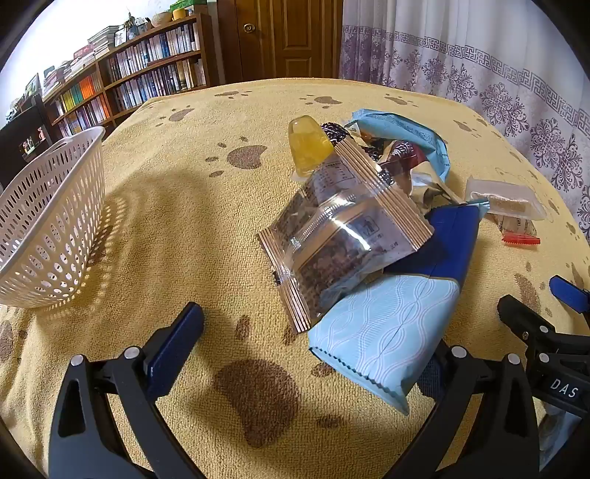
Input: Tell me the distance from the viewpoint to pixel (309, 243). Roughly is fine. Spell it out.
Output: Ten centimetres
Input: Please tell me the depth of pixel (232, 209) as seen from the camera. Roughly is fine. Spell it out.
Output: Sixteen centimetres
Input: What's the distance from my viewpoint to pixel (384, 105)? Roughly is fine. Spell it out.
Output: Thirty centimetres
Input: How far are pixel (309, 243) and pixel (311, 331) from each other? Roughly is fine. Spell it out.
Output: Four centimetres
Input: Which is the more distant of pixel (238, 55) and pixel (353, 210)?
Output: Pixel (238, 55)
